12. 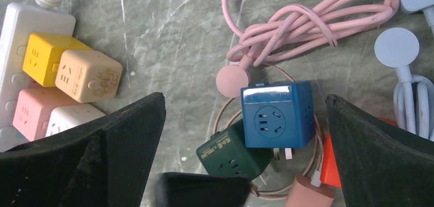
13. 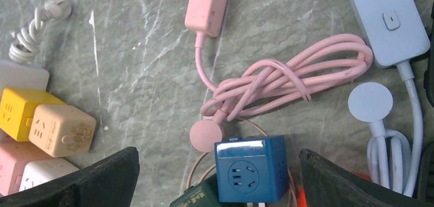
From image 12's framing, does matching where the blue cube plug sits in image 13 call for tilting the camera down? no
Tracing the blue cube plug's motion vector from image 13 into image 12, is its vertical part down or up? up
